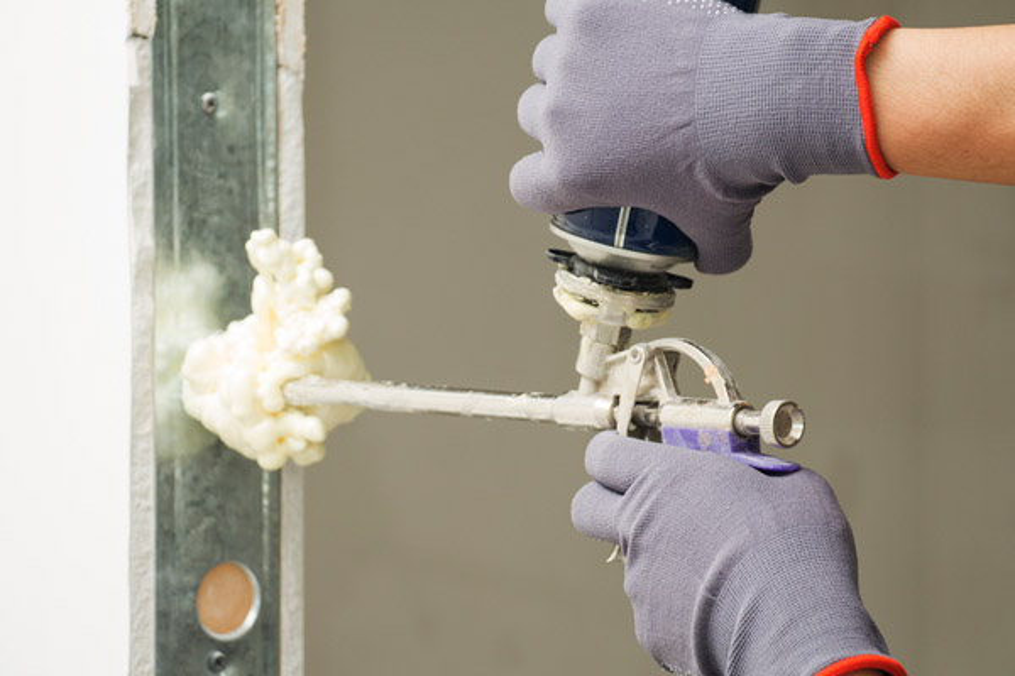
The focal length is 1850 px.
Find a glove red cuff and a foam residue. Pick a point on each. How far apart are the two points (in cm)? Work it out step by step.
Glove red cuff: at (866, 93), depth ≈ 72.8 cm
Foam residue: at (274, 357), depth ≈ 97.1 cm
Gap in the image plane ≈ 28.5 cm
Depth gap = 97.1 - 72.8 = 24.3 cm
Distance = √(gap in the image plane² + depth gap²) = √(28.5² + 24.3²) = 37.5 cm
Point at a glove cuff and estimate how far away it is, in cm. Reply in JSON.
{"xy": [787, 98], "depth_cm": 74.4}
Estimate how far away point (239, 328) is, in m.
0.976
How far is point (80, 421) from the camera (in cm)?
99.1
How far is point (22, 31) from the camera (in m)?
1.036
